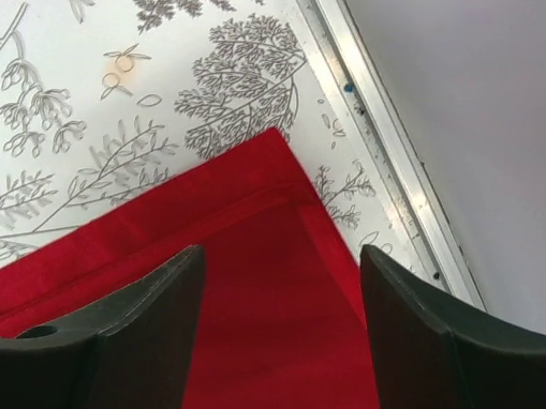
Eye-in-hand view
Estimate the distance from the camera to the red cloth at <276, 347>.

about 20.5 cm

Estimate the distance from the camera to pixel <244, 391>.

about 20.5 cm

Estimate the distance from the camera to the metal rail at <371, 101>.

about 21.9 cm

